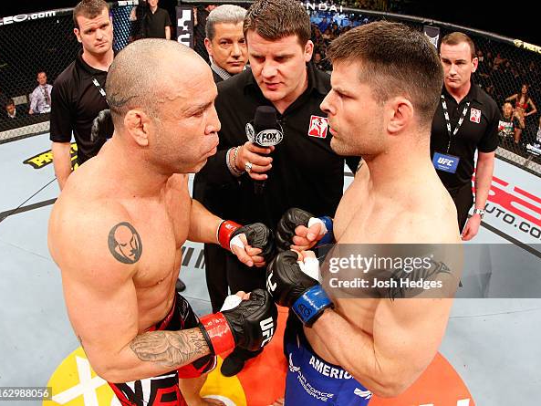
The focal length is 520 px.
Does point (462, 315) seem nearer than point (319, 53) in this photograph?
Yes

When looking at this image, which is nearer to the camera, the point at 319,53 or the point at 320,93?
the point at 320,93

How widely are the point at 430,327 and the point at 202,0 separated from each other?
727 cm

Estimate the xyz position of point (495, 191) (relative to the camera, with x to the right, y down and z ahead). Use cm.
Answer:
(241, -13, 558)

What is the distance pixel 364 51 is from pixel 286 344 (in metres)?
1.40

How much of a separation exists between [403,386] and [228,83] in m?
1.81

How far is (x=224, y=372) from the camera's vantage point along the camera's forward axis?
3192 millimetres

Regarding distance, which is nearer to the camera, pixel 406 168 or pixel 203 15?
pixel 406 168

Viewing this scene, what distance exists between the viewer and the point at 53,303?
149 inches

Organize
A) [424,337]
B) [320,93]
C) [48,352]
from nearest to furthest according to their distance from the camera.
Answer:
[424,337] < [320,93] < [48,352]

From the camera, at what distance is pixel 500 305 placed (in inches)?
155

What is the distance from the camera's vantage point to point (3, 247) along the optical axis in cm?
432

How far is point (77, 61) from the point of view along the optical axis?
361 cm

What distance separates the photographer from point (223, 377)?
3214 millimetres

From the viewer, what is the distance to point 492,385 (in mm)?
3270

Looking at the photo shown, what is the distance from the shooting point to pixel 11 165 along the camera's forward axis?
560cm

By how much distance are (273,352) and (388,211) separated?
181cm

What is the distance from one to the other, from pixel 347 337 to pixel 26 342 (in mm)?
2482

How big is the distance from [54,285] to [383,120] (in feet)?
10.1

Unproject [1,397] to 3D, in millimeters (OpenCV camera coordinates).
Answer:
(-1579, 1140, 3044)

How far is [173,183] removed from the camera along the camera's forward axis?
2.32 meters

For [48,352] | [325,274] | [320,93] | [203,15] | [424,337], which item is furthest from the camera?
[203,15]

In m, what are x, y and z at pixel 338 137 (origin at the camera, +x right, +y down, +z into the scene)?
(0.26, -0.25, 1.97)
